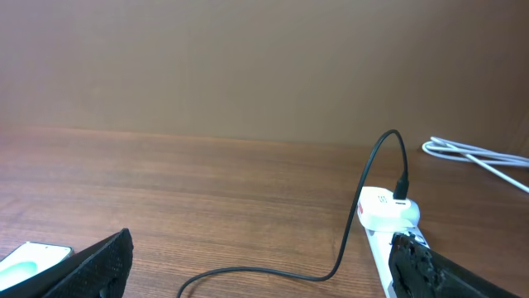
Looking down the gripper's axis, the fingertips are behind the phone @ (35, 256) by 15.4 centimetres.
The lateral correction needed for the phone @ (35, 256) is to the left.
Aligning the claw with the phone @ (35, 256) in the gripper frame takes 26.3 centimetres to the left and 17.0 centimetres down.
